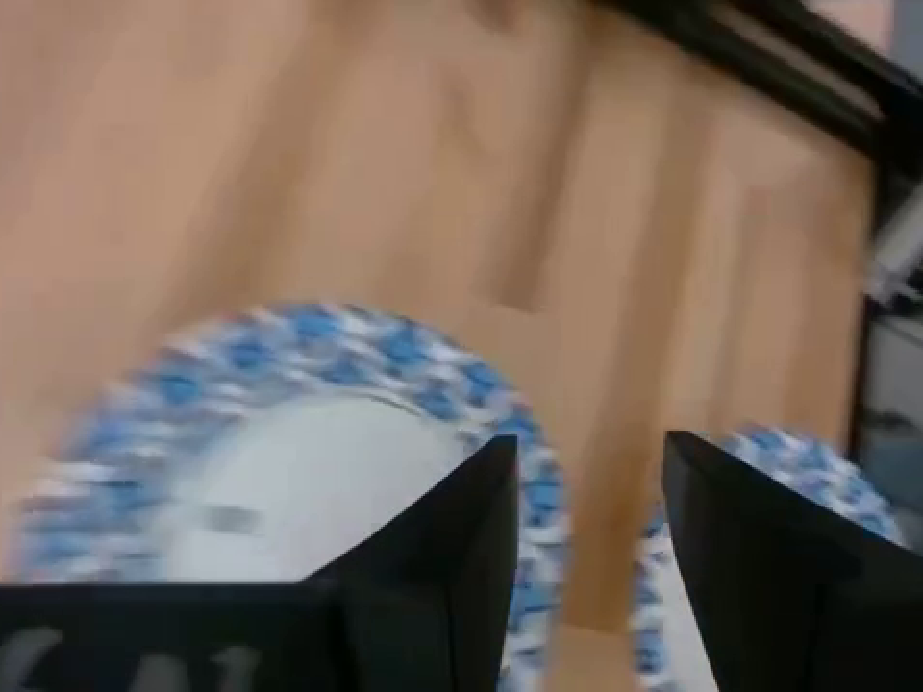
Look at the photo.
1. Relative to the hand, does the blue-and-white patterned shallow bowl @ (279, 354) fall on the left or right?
left
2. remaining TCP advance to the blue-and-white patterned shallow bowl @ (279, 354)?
13.0 centimeters
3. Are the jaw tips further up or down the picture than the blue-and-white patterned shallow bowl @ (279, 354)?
down
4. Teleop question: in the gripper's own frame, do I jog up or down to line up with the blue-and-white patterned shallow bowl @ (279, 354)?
down
